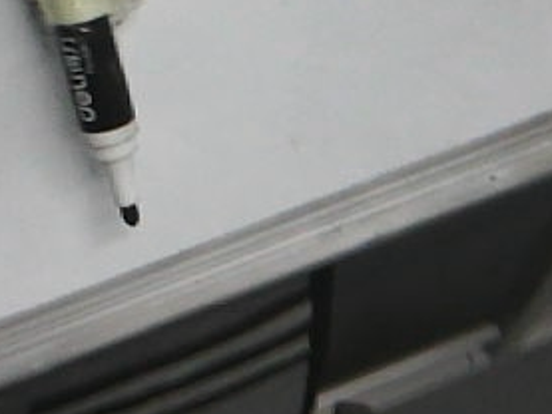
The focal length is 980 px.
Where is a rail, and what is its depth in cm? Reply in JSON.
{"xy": [359, 209], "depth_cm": 29.5}
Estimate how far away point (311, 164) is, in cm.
28.7
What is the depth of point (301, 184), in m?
0.289
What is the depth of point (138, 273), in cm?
28.7
